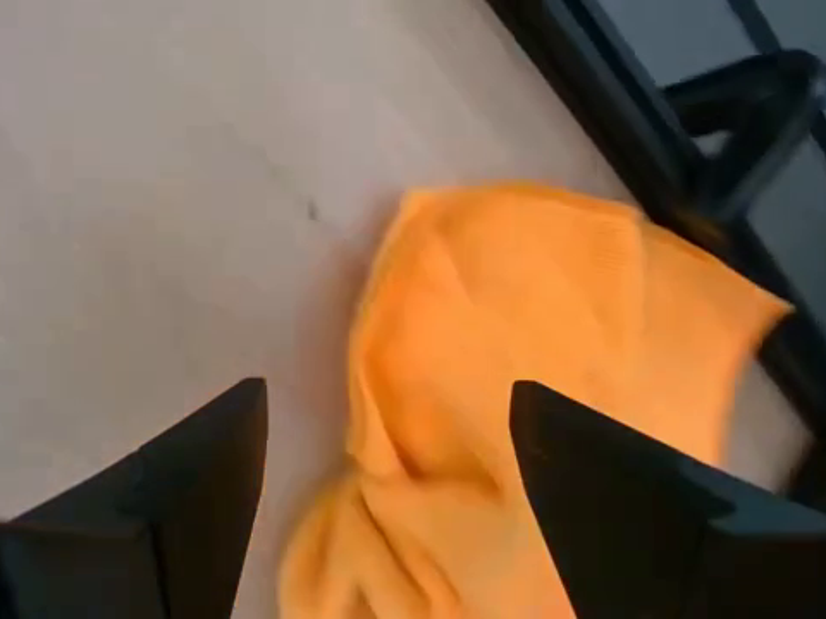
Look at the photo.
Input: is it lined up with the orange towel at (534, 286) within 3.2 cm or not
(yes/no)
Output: no
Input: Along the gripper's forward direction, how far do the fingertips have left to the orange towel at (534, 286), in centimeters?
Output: I'd say 9.9 cm.
